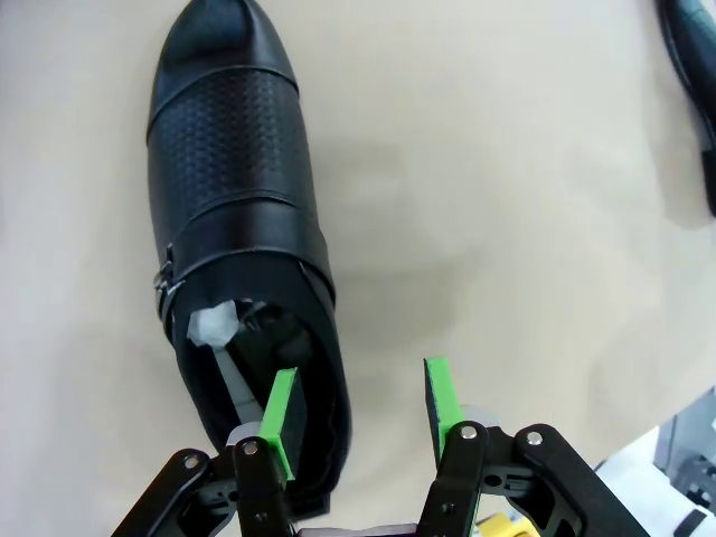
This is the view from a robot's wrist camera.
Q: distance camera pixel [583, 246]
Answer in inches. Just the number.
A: 10.7
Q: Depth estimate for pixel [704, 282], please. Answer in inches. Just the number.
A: 12.2
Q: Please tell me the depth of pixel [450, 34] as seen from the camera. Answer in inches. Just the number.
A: 9.0
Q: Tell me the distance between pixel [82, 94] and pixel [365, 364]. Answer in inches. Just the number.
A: 9.9
